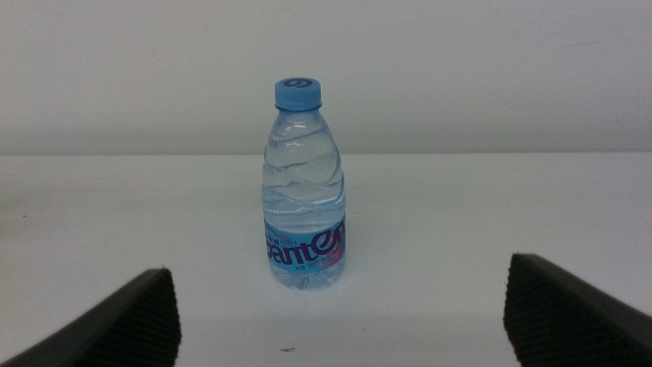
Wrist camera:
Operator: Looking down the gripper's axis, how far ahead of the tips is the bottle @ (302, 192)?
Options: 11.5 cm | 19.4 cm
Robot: 19.4 cm
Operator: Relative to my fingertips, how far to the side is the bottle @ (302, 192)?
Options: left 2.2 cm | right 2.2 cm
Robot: left 2.2 cm
